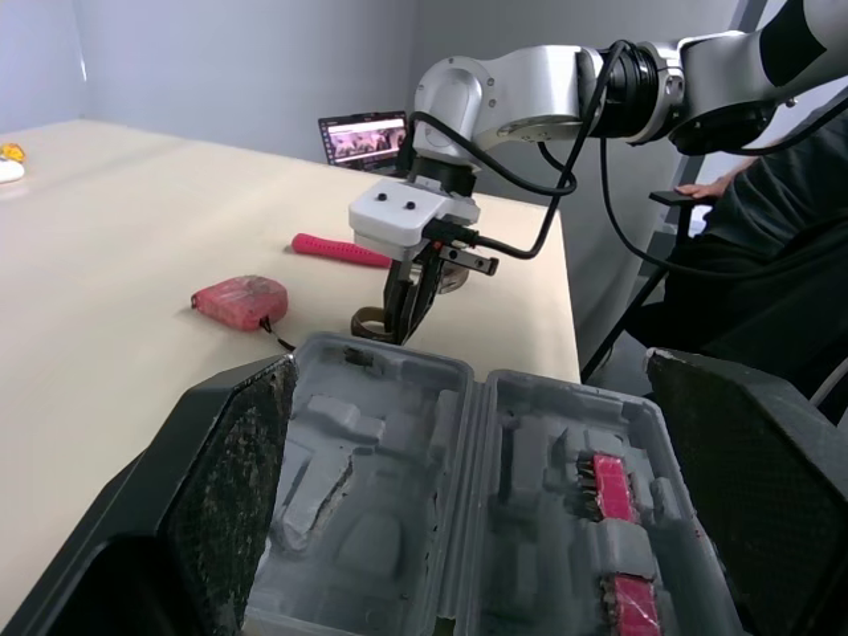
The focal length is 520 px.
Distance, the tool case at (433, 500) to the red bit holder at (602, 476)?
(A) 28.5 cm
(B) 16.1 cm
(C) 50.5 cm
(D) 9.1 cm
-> D
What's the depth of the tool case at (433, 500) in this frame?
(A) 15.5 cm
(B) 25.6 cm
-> B
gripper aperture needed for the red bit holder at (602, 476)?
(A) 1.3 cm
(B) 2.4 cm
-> B
